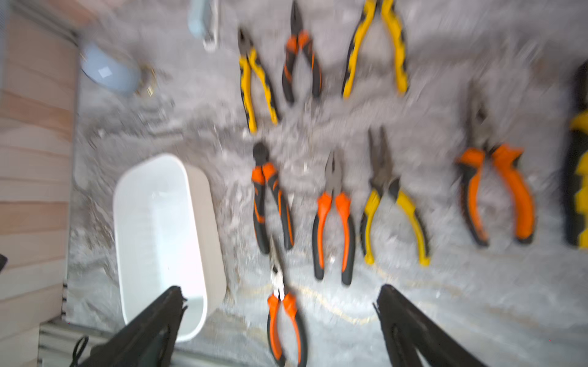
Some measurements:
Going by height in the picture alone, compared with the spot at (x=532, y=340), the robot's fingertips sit higher.
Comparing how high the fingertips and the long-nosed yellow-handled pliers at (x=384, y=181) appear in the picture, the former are lower.
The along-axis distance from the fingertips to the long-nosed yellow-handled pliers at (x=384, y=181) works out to 7 inches.
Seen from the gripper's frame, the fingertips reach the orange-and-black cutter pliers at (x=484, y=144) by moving 8 inches to the right, 1 inch up and 6 inches forward.
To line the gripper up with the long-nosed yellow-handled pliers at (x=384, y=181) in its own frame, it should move 5 inches to the right and 1 inch down.
